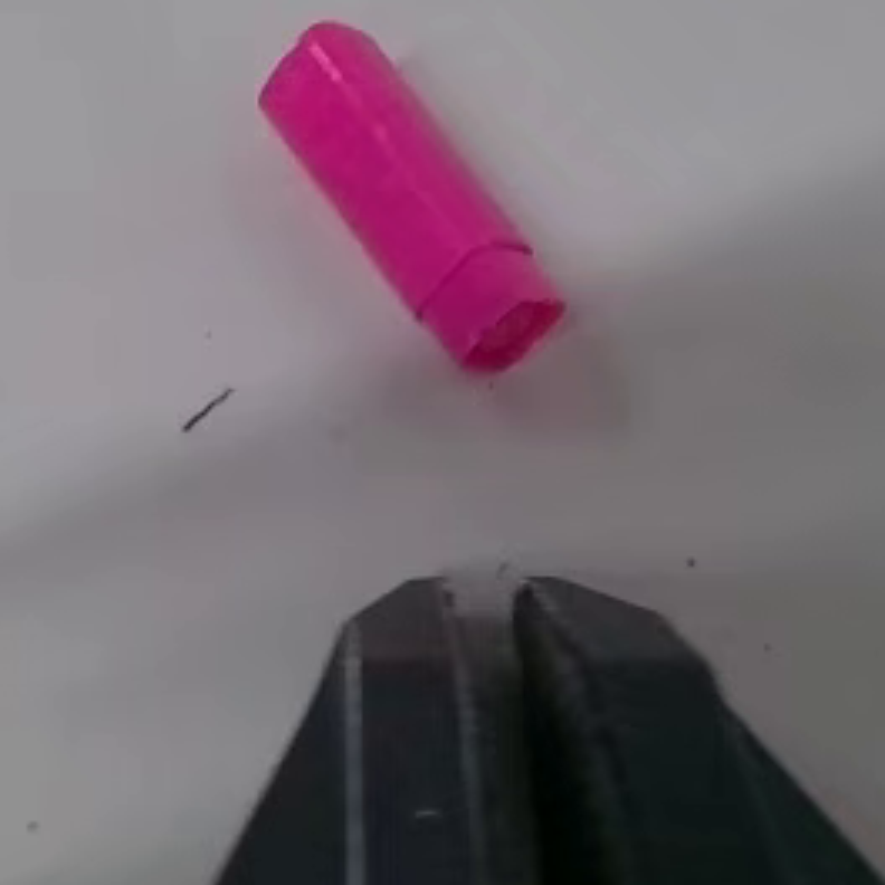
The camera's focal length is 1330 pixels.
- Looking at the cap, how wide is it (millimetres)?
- 11 mm
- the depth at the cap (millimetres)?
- 104 mm
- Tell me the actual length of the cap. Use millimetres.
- 32 mm
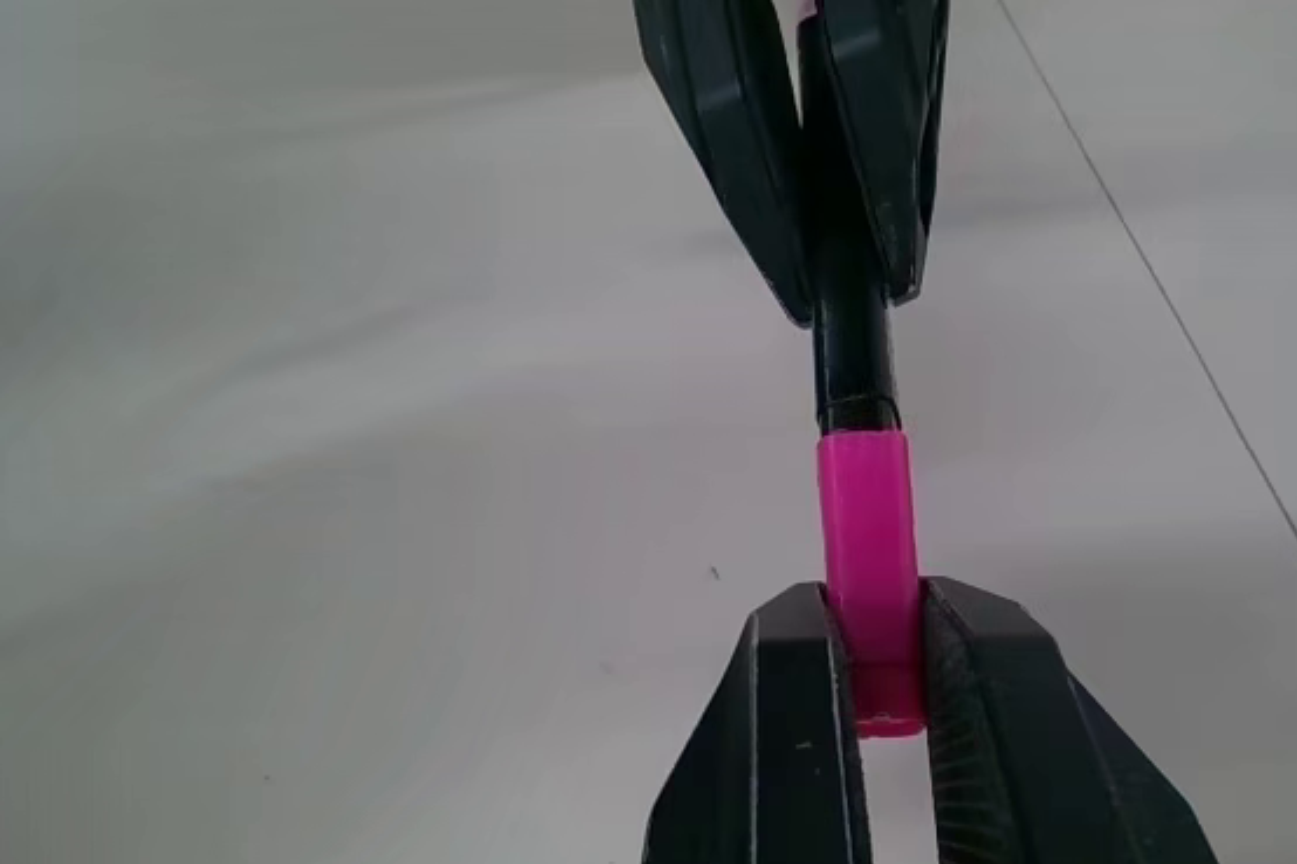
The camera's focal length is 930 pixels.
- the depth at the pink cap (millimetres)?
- 96 mm
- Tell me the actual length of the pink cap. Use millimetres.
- 32 mm
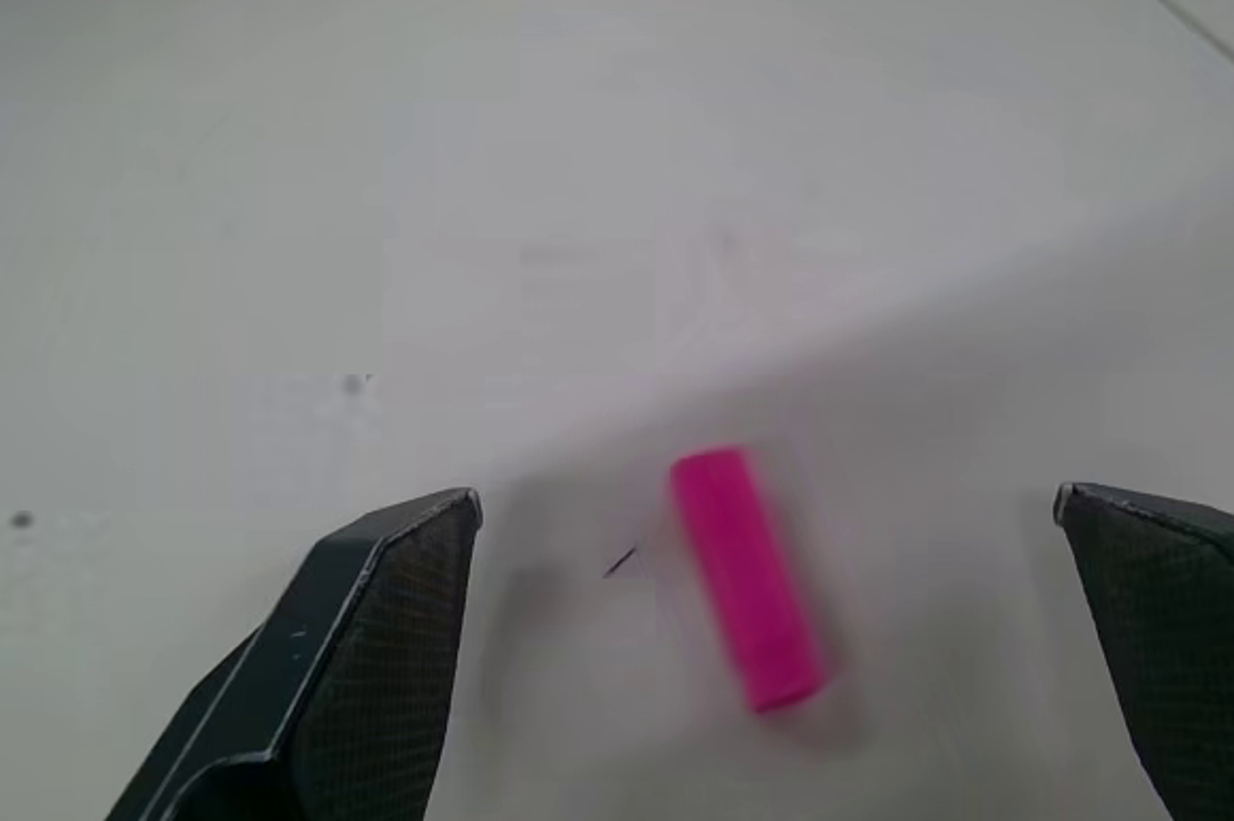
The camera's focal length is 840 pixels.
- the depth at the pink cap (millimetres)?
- 109 mm
